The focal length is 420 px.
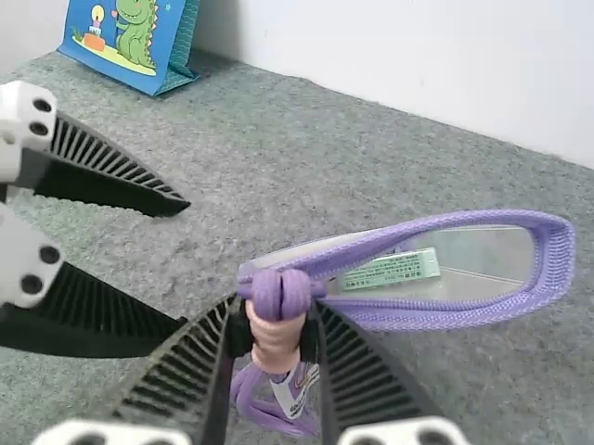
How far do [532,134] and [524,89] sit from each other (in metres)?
0.053

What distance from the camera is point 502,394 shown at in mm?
279

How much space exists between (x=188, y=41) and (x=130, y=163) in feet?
1.376

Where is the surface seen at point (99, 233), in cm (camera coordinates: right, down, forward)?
(-18.3, 0.9, 37.4)

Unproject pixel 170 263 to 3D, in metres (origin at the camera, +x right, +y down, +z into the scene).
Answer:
(-0.113, 0.034, 0.350)

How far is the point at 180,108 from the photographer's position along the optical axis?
0.521 metres

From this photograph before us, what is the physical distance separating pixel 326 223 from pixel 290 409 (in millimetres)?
242

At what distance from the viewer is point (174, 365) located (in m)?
0.093

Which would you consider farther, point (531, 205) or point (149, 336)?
point (531, 205)

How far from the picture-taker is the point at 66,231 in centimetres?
37.5

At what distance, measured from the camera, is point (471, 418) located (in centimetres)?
26.8

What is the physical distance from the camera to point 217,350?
0.101 meters

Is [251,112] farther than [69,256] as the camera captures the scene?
Yes

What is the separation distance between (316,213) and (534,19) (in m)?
0.278

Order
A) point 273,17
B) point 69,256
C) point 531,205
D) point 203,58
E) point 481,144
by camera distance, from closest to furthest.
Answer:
1. point 69,256
2. point 531,205
3. point 481,144
4. point 273,17
5. point 203,58

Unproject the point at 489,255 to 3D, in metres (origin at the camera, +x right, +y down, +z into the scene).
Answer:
(0.158, 0.028, 0.361)

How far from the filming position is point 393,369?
0.302ft

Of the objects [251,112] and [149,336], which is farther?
[251,112]

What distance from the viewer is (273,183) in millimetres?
425

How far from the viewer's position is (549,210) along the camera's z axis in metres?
0.401

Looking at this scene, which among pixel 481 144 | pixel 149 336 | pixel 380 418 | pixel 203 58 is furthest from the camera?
pixel 203 58

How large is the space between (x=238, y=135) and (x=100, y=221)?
6.97 inches

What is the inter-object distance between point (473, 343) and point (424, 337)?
1.37 inches
